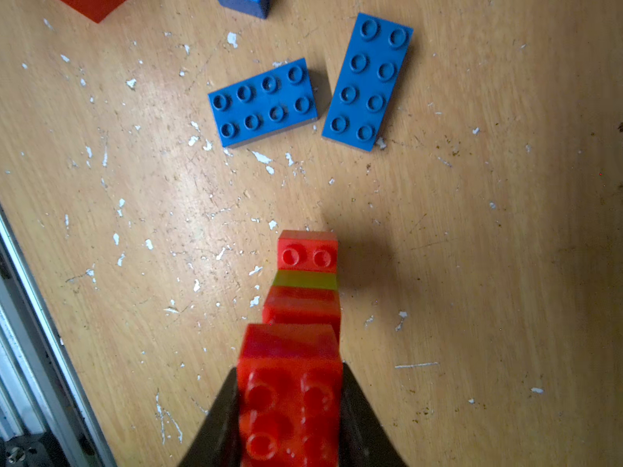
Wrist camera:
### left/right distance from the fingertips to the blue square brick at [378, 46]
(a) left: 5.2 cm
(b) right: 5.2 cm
(b)

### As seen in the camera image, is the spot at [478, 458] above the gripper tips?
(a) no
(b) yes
(a)

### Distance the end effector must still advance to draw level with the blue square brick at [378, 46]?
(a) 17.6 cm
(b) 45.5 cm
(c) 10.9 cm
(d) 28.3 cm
(c)

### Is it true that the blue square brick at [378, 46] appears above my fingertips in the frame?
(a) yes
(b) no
(a)

